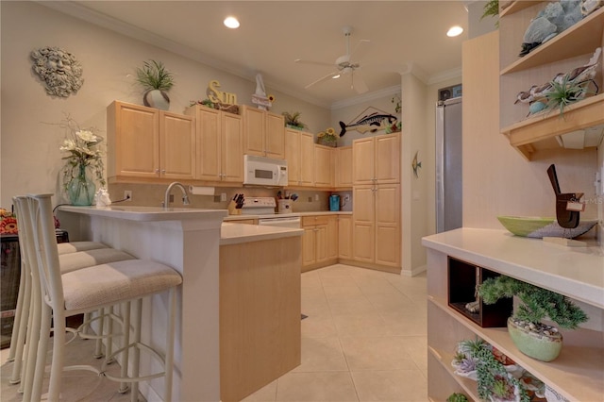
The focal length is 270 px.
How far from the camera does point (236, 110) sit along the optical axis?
12.0ft

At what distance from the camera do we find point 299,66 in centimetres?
387

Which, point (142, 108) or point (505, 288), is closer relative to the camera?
point (505, 288)

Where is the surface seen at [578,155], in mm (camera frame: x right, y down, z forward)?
(1372, -227, 1354)

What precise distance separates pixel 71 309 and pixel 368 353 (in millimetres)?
1781

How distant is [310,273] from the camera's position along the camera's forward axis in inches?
165

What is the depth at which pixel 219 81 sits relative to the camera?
3.78 m

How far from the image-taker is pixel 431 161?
429cm

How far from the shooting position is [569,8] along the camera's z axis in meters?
1.04

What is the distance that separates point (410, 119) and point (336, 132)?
1715mm

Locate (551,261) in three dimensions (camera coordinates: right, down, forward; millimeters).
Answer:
(681, 166, 746)

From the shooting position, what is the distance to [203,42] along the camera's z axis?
3277 millimetres

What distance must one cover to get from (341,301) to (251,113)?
2.67 m

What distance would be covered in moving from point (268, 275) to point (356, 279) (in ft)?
8.24

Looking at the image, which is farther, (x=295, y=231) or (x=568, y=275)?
(x=295, y=231)

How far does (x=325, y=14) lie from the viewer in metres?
2.78

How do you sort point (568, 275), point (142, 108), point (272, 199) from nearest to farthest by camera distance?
point (568, 275), point (142, 108), point (272, 199)

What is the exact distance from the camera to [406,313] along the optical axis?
2.65 m

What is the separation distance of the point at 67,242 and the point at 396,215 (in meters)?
3.86

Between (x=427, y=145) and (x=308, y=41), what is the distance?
236 centimetres

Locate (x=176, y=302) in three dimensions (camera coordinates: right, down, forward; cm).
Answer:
(-57, 46, 123)

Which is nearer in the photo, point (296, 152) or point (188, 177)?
point (188, 177)

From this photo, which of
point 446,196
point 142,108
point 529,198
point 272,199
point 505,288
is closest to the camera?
point 505,288
